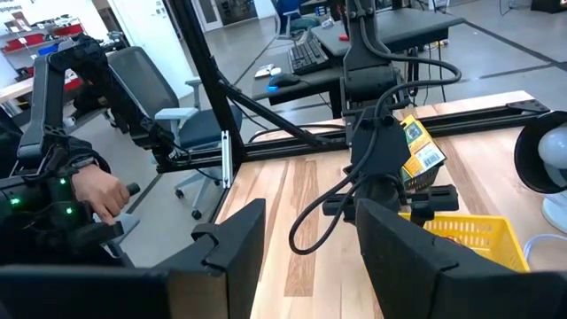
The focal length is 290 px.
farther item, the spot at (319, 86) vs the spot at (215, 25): The spot at (215, 25).
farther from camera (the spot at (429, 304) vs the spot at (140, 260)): The spot at (140, 260).
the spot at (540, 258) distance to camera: 40 cm.
